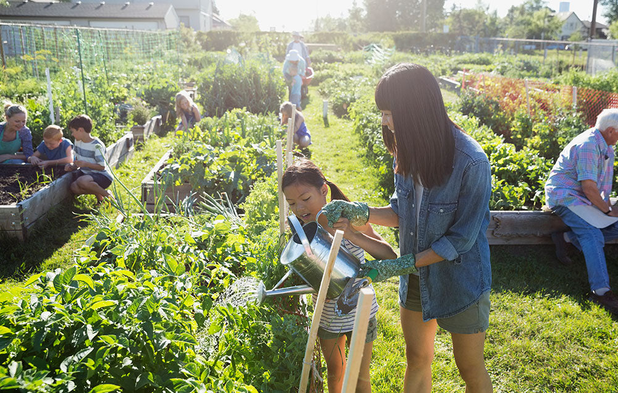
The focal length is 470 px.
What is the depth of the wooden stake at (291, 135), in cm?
299.1
